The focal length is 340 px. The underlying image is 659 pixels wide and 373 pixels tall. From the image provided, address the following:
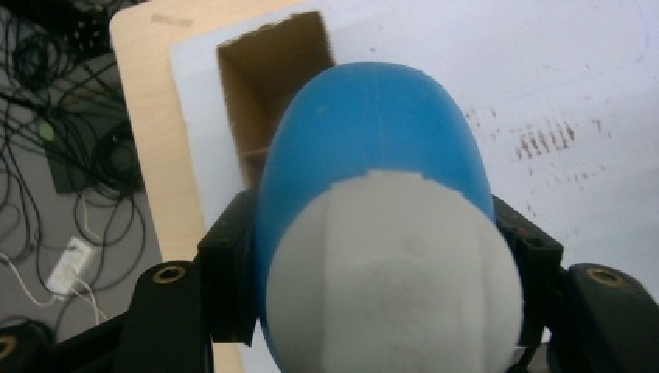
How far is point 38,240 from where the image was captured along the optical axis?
4.030 feet

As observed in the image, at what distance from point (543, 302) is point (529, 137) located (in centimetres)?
40.9

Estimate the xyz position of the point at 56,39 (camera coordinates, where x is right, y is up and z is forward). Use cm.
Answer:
(-97.8, 52.8, 119.9)

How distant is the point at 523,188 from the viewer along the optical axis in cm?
41.9

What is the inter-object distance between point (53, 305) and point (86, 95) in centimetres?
76.8

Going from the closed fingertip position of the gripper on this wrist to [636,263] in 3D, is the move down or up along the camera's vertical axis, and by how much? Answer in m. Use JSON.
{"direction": "down", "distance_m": 0.084}

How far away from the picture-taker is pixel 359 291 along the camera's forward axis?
0.052 m

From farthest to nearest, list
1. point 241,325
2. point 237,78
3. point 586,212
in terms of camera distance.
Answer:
point 586,212, point 237,78, point 241,325

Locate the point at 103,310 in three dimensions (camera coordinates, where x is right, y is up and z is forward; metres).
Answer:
(-0.807, -0.439, 1.193)

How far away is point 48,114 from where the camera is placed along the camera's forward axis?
1200mm

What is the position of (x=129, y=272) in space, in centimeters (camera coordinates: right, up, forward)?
(-70.6, -30.3, 118.4)

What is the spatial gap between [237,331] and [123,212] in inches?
52.07

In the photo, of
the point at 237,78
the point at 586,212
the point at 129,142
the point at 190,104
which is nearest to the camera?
the point at 237,78

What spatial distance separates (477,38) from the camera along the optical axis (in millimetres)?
431

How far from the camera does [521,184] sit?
0.420m

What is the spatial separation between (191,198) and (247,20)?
26.2 cm

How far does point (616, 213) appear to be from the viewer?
1.334ft

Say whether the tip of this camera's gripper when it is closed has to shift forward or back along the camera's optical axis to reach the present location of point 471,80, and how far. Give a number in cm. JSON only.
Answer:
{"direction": "forward", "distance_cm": 31.7}

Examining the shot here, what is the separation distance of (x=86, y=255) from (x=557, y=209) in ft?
4.655

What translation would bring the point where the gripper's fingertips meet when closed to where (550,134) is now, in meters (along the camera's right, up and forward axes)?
(0.266, 0.073, 0.304)

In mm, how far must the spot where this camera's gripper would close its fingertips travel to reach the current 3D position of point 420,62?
382

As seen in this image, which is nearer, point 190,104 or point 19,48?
point 190,104

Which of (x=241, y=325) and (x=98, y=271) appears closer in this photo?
(x=241, y=325)

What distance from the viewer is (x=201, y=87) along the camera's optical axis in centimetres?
47.3

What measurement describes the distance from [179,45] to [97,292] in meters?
1.110

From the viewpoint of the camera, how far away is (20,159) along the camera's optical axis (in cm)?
123.8
